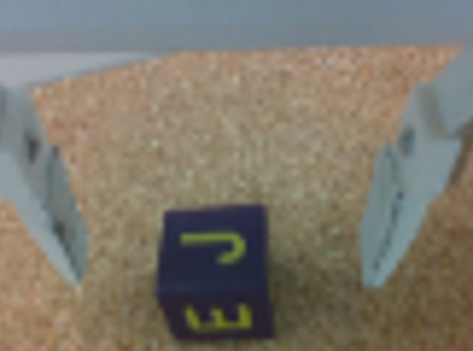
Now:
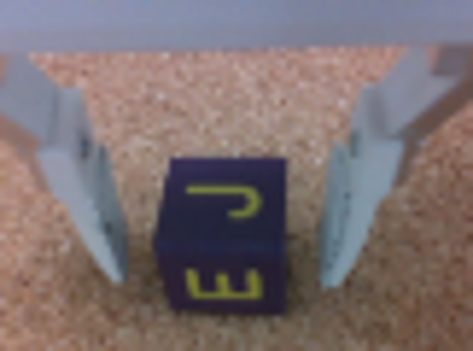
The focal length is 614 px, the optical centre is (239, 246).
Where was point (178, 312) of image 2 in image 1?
[181, 343]
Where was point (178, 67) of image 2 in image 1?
[169, 117]
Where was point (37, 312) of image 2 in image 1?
[59, 350]
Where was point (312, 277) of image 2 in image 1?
[296, 303]
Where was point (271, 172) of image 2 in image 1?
[251, 219]
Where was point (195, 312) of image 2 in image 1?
[196, 341]
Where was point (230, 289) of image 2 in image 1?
[224, 321]
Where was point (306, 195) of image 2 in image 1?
[288, 229]
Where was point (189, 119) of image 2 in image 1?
[181, 165]
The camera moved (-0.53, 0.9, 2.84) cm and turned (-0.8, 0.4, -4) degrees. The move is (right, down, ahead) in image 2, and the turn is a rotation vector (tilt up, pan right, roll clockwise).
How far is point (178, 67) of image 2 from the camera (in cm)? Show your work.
In image 1: (169, 117)
Lens distortion: small
Without the rotation = (169, 117) rotated by (0.8, -0.4, 4) degrees = (174, 103)
Parallax in y = 103 - 67 = 36 px
Pixels from centre = 103 - 246 = -143 px
Depth = (focal length * move down - pixels from centre * move ahead) / parallax = (614 * 0.9 - (-143) * 2.84) / 36 = (552.6 - (-406.12)) / 36 = 958.72 / 36 = 26.6 cm
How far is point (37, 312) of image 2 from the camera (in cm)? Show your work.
In image 1: (59, 350)
Lens distortion: small
Without the rotation = (59, 350) rotated by (0.8, -0.4, 4) degrees = (48, 328)
Parallax in y = 328 - 312 = 16 px
Pixels from centre = 328 - 246 = 82 px
Depth = (focal length * move down - pixels from centre * move ahead) / parallax = (614 * 0.9 - 82 * 2.84) / 16 = (552.6 - 232.88) / 16 = 319.72 / 16 = 20.0 cm
